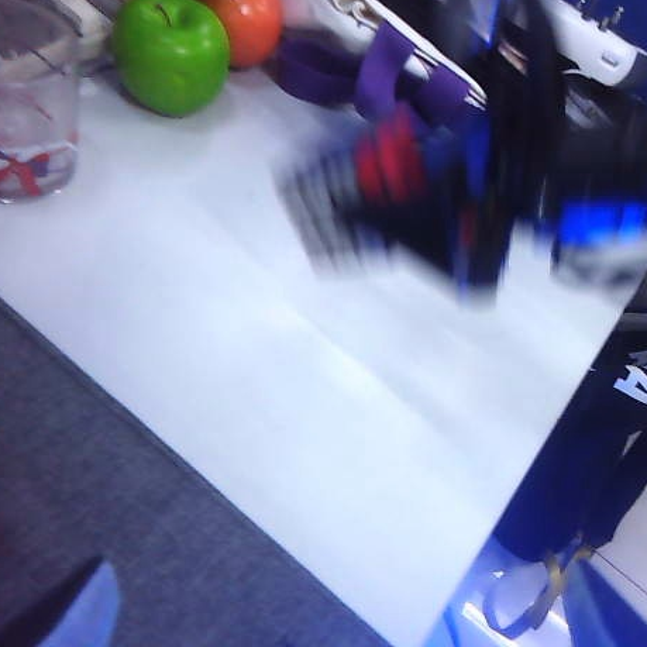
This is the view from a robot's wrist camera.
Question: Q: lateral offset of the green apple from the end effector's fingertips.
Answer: left: 5.9 in

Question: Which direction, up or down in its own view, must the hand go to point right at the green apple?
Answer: up

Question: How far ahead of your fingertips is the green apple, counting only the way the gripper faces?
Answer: 15.7 in

